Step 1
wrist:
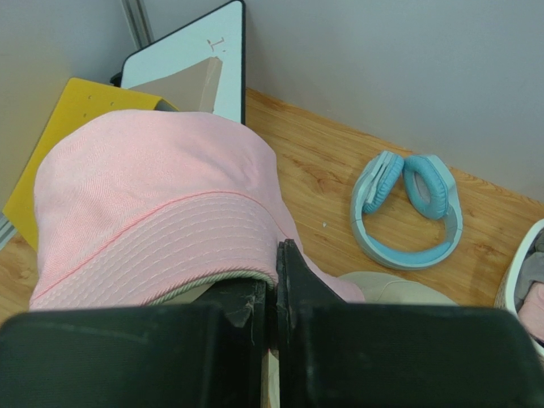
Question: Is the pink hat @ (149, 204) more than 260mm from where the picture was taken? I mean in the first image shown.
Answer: no

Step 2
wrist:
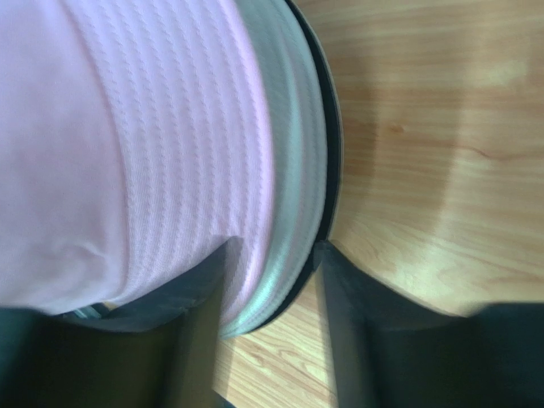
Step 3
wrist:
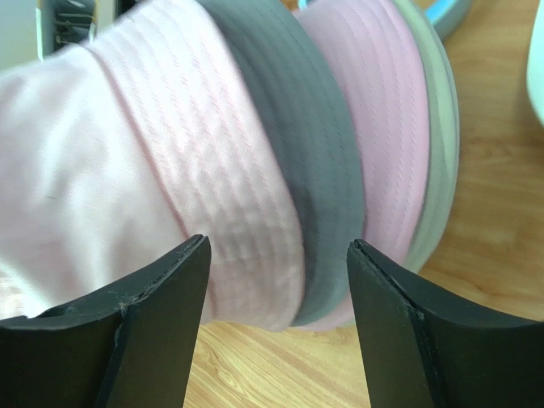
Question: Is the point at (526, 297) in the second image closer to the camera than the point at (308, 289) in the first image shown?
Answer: no

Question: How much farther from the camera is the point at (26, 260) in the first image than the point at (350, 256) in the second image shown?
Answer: 341mm

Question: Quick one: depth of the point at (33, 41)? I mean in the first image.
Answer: 601mm

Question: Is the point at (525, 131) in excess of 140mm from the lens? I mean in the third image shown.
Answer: yes

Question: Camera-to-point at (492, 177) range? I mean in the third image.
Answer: 304mm

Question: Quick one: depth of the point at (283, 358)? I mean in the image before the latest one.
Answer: 302mm

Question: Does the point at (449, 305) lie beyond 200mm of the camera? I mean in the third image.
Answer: no

